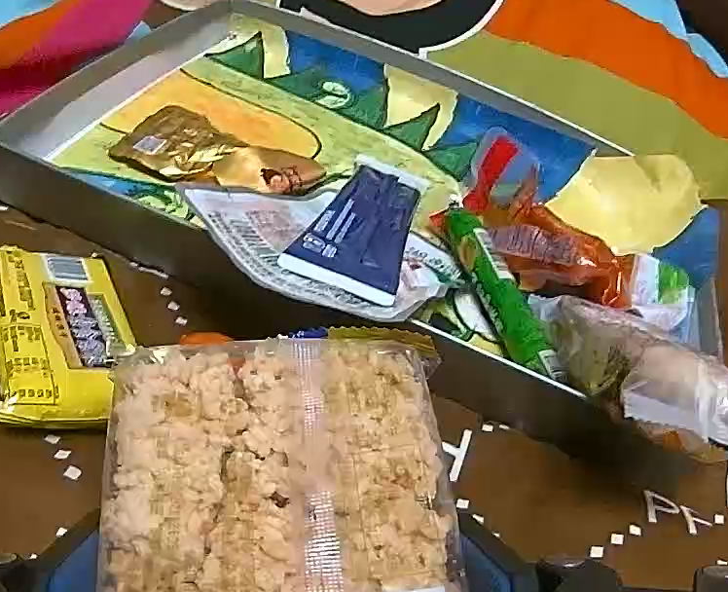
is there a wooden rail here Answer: Nope.
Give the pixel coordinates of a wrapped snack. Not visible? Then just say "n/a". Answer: x=664, y=373
